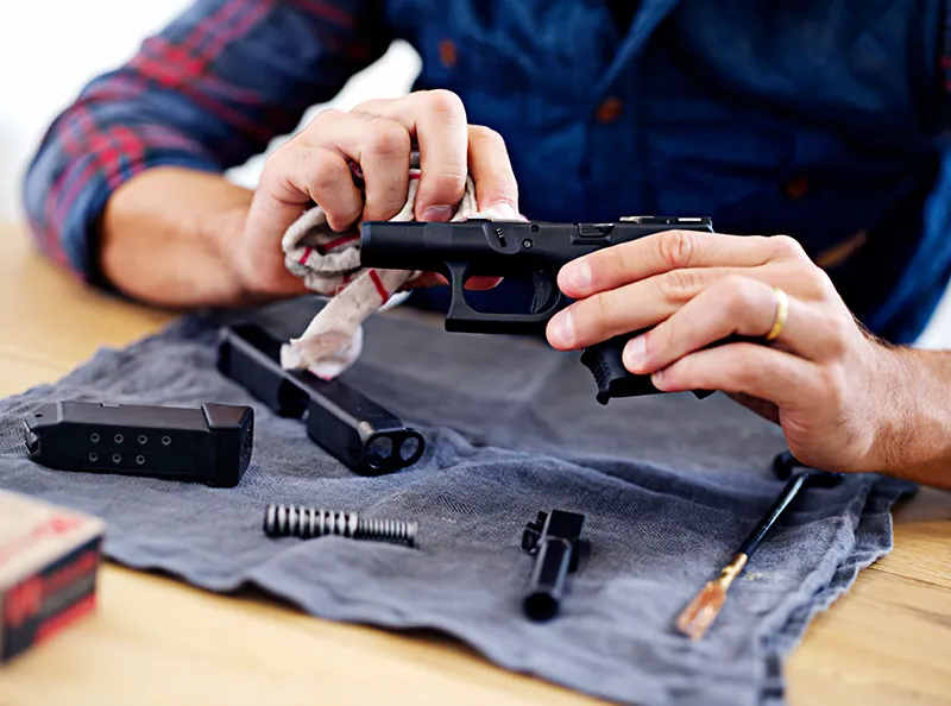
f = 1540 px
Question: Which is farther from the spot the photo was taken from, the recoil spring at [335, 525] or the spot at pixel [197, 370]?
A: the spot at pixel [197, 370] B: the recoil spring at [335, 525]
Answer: A

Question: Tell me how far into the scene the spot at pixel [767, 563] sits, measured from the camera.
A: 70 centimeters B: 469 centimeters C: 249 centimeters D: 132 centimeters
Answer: A

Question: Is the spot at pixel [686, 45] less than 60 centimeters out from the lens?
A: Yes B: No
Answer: B

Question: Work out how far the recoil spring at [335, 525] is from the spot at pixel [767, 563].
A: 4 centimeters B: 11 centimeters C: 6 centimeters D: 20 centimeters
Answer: D

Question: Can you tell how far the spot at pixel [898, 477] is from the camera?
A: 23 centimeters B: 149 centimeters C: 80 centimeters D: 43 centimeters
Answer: C

